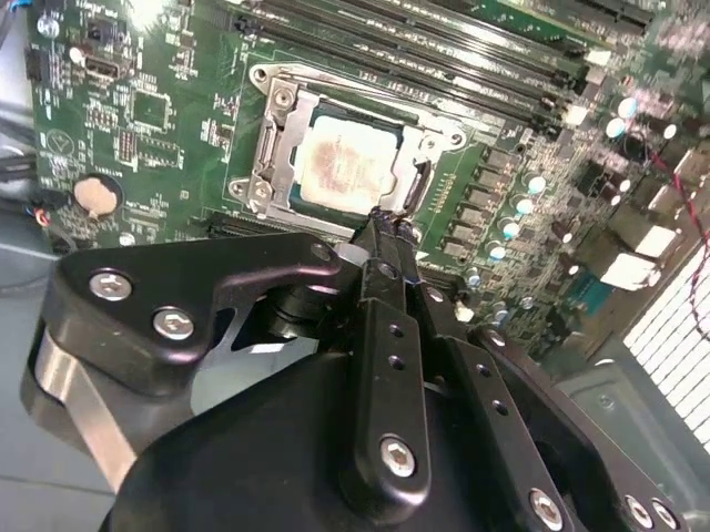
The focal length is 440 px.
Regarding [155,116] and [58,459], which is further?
[155,116]

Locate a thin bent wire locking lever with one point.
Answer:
[418,186]

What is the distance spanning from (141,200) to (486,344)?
0.187 m

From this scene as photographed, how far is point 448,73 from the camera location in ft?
0.626

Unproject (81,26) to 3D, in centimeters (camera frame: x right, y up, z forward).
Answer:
(-11.2, 9.9, 18.0)

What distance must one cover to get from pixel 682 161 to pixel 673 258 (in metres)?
0.046

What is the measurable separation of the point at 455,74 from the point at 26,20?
0.619 ft

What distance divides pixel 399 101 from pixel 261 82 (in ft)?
0.202

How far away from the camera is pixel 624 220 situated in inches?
8.70

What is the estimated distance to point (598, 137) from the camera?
208 millimetres

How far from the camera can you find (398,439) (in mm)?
65

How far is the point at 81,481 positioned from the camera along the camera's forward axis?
0.147 metres

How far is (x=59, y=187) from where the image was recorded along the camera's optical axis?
0.716ft

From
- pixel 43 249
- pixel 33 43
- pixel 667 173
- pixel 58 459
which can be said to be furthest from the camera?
pixel 43 249

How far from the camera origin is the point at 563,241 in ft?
0.742

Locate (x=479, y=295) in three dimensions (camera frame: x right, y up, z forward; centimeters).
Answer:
(6.9, -1.7, 23.8)

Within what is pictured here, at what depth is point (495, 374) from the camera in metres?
0.094

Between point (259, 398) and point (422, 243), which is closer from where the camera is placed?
point (259, 398)

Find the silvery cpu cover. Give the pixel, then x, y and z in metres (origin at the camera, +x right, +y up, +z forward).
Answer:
[274,143], at (-0.036, 0.055, 0.202)
